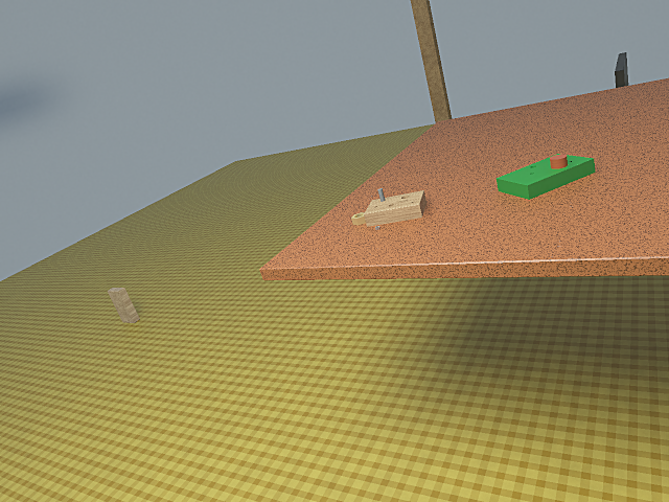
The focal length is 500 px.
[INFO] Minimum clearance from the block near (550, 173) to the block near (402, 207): 15.7 centimeters
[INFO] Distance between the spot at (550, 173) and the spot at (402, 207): 30.2 centimeters
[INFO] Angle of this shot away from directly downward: 69 degrees
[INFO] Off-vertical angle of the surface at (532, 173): 90 degrees
